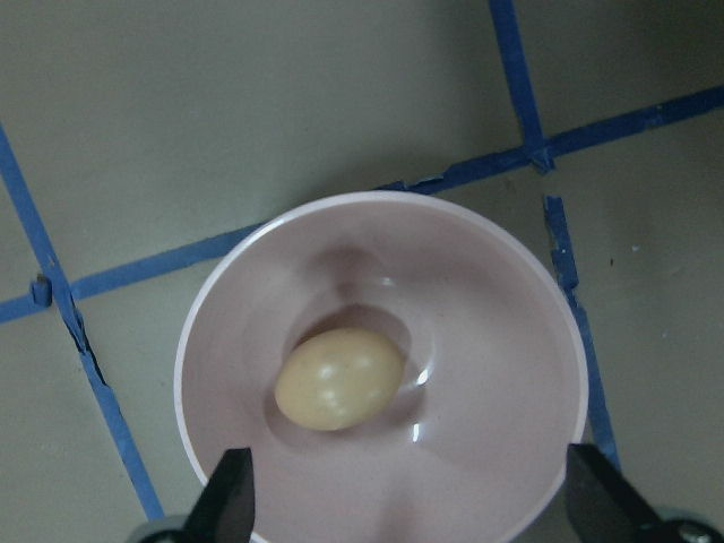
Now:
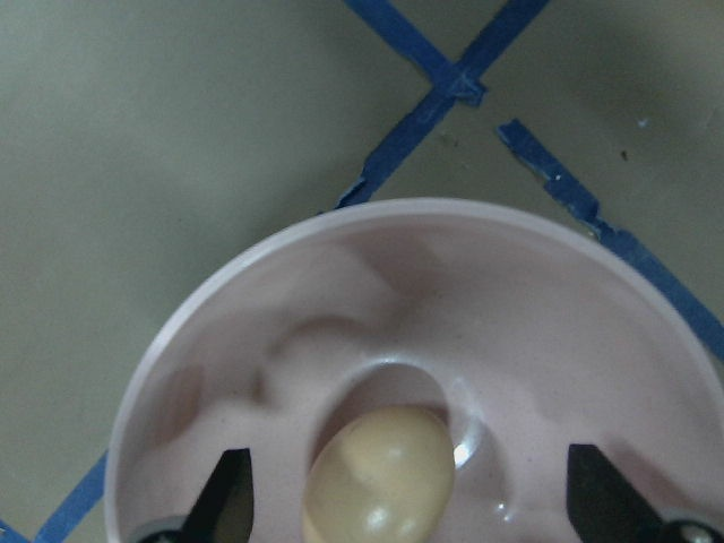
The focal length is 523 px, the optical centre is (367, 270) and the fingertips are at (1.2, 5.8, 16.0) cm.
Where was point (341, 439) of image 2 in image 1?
[331, 334]
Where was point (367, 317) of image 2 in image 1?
[392, 268]
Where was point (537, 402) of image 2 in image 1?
[466, 383]
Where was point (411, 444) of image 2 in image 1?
[378, 362]
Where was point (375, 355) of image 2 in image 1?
[381, 295]
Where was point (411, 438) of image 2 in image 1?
[380, 359]
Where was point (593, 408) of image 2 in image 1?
[499, 405]
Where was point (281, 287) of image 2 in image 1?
[355, 221]
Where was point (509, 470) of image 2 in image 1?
[422, 416]
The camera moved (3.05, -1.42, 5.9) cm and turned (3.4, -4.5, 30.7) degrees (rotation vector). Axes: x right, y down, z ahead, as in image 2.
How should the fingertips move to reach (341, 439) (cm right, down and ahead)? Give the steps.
Same point in image 1: (331, 334)
Lens distortion: small
Without the rotation = (331, 334) rotated by (-3.4, 4.5, -30.7) degrees = (416, 363)
Disparity in y = 363 − 439 = -76 px
Pixels from centre = 363 − 270 = 93 px
Depth = (focal length × move down − pixels from centre × move ahead) ÷ disparity = (523 × (-1.42) − 93 × 5.9) ÷ (-76) = (-742.66 − 548.7) ÷ (-76) = -1291.36 ÷ (-76) = 17.0 cm
Right of the camera = (x − centre x) × depth ÷ focal length = (341 − 367) × 17.0 ÷ 523 = -0.8 cm
Down from the camera = (y − centre y) × depth ÷ focal length = (439 − 270) × 17.0 ÷ 523 = 5.5 cm
Offset = (right, down, depth) − fingertips = (-0.8, 5.5, 17.0) − (1.2, 5.8, 16.0) = (-2.0, -0.3, 1.0) cm
Is that point where the fingertips would close? maybe
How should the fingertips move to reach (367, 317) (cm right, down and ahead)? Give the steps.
Same point in image 1: (392, 268)
Lens distortion: small
Without the rotation = (392, 268) rotated by (-3.4, 4.5, -30.7) degrees = (435, 274)
Disparity in x = 435 − 367 = 68 px
Pixels from centre = 435 − 367 = 68 px
Depth = (focal length × move right − pixels from centre × move ahead) ÷ disparity = (523 × 3.05 − 68 × 5.9) ÷ 68 = (1595.15 − 401.2) ÷ 68 = 1193.95 ÷ 68 = 17.6 cm
Right of the camera = (x − centre x) × depth ÷ focal length = (367 − 367) × 17.6 ÷ 523 = 0.0 cm
Down from the camera = (y − centre y) × depth ÷ focal length = (317 − 270) × 17.6 ÷ 523 = 1.6 cm
Offset = (right, down, depth) − fingertips = (0.0, 1.6, 17.6) − (1.2, 5.8, 16.0) = (-1.2, -4.2, 1.6) cm
Is that point where the fingertips would close? no
